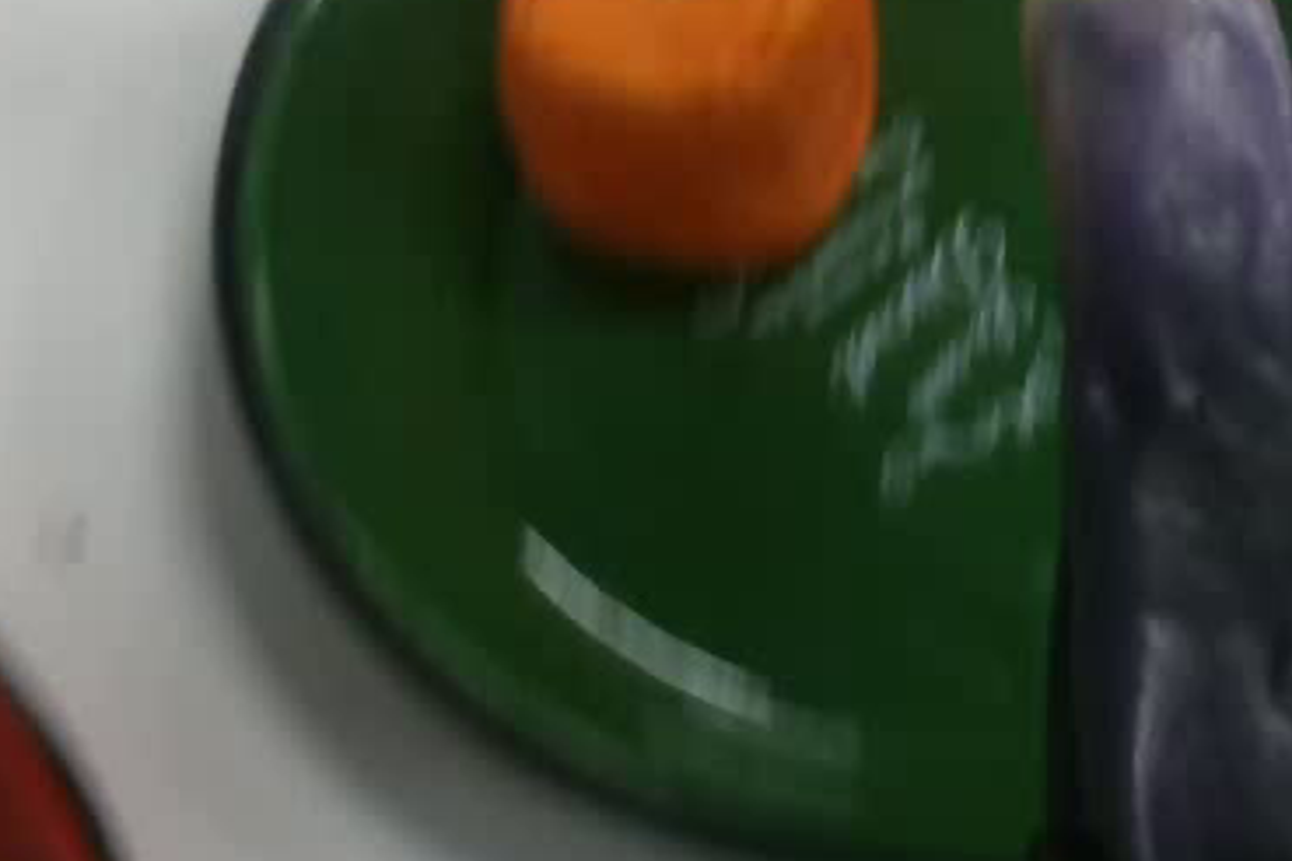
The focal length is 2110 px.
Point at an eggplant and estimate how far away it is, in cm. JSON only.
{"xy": [1230, 603], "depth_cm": 16.4}
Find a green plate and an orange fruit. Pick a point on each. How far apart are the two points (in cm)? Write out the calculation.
Green plate: at (667, 673), depth ≈ 33.8 cm
Orange fruit: at (688, 36), depth ≈ 32.5 cm
Offset in the image plane ≈ 9.9 cm
Depth offset = 33.8 - 32.5 = 1.3 cm
Straight-line distance = √(offset in the image plane² + depth offset²) = √(9.9² + 1.3²) = 10.0 cm
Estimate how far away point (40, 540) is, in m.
0.350
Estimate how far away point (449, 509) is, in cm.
33.9
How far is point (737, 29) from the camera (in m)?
0.325
